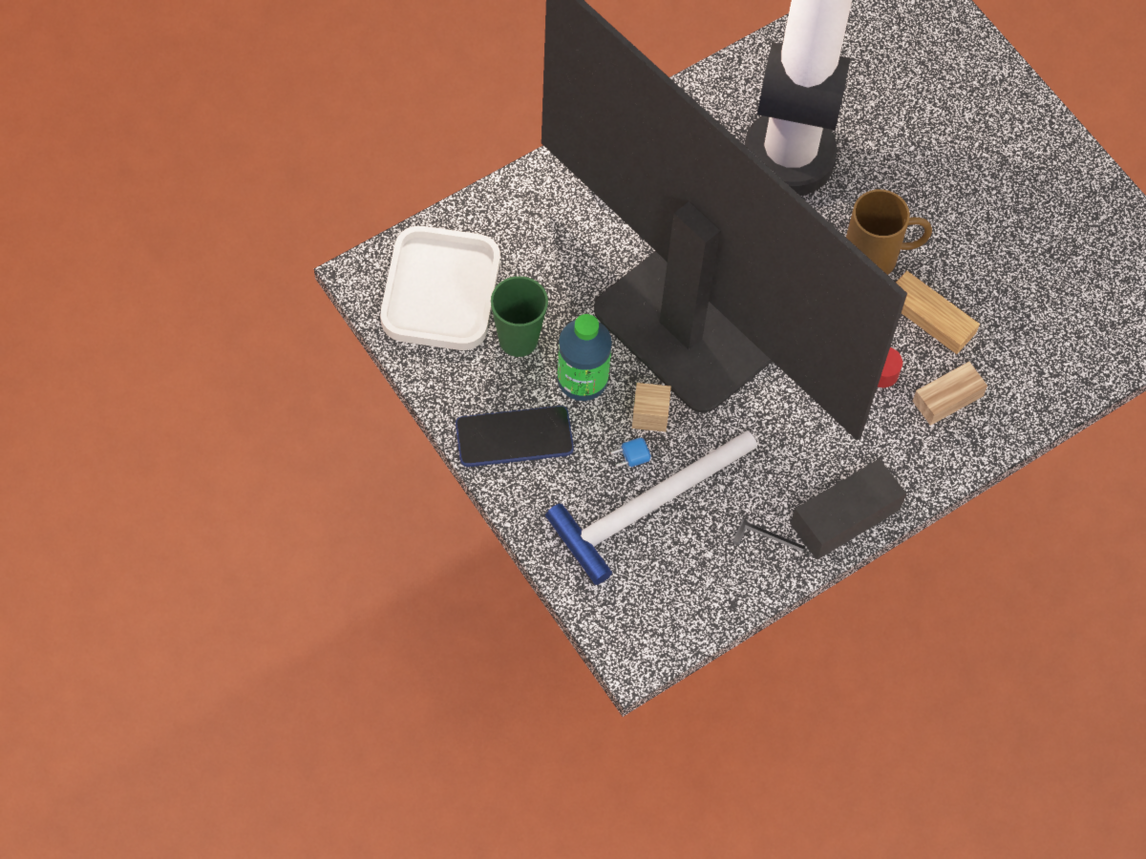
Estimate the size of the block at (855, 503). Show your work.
Physical size ≈ 13.9 cm
Opposite edges: (800, 537), (895, 480)
Apparent size = √((895 - 800)² + (537 - 480)²) = 111 px
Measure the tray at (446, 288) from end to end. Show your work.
Physical size ≈ 13.7 cm
Opposite edges: (388, 278), (490, 297)
Apparent size = √((490 - 388)² + (297 - 278)²) = 104 px
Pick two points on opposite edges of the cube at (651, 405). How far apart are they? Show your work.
Physical size ≈ 5.7 cm
Opposite edges: (649, 430), (653, 385)
Apparent size = √((653 - 649)² + (430 - 385)²) = 45 px
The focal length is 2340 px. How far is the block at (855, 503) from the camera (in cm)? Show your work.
Depth = focal length · physical size / apparent size = 2340 · 13.9 / 111 = 293.0 cm
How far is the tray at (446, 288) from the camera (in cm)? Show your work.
Depth = focal length · physical size / apparent size = 2340 · 13.7 / 104 = 308.2 cm
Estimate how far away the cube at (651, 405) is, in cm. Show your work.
Depth = focal length · physical size / apparent size = 2340 · 5.7 / 45 = 296.4 cm
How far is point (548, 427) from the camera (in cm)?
298.3
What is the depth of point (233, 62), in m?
4.18
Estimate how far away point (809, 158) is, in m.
3.13
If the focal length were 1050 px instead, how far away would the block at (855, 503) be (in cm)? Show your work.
Depth = focal length · physical size / apparent size = 1050 · 13.9 / 111 = 131.5 cm
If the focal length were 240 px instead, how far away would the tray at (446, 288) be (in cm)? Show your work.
Depth = focal length · physical size / apparent size = 240 · 13.7 / 104 = 31.6 cm
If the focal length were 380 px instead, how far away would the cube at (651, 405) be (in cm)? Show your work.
Depth = focal length · physical size / apparent size = 380 · 5.7 / 45 = 48.1 cm
